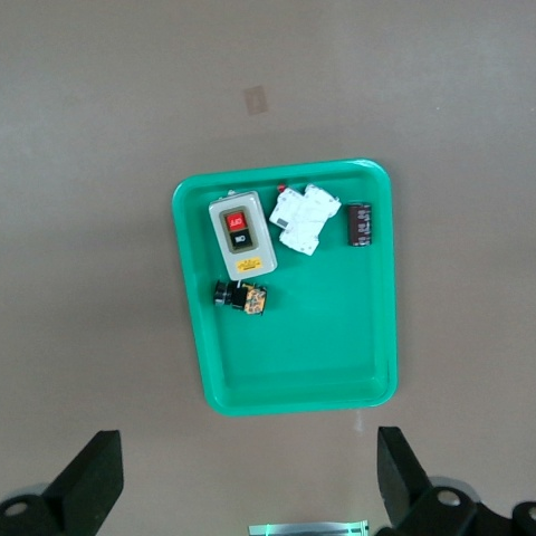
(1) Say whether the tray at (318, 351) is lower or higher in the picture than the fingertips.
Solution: The tray at (318, 351) is higher in the picture.
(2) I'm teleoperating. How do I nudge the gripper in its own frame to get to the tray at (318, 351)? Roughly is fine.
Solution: Go 6 centimeters right, 8 centimeters down and 43 centimeters forward.
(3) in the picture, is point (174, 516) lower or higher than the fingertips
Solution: Point (174, 516) is lower in the picture.
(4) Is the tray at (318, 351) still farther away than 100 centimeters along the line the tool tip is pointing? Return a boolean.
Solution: false
